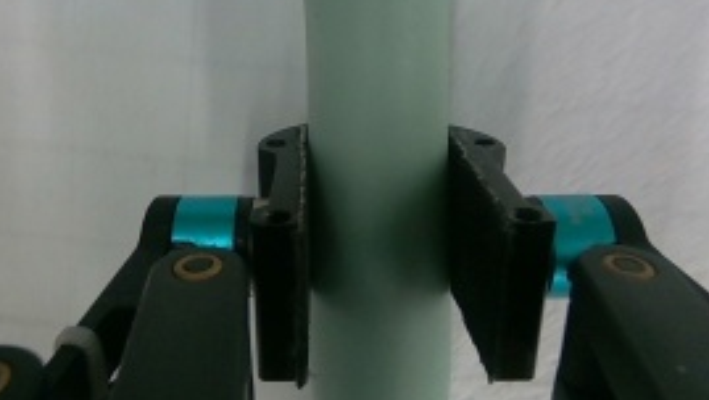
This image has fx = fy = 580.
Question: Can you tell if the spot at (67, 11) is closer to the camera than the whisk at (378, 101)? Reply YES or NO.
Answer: NO

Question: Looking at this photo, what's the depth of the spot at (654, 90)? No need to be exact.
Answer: roughly 4 inches

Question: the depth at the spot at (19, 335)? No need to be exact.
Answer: roughly 5 inches

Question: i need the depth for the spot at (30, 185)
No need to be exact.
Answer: roughly 5 inches

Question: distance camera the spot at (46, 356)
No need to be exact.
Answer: roughly 5 inches

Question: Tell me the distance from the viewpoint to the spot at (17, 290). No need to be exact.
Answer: roughly 5 inches

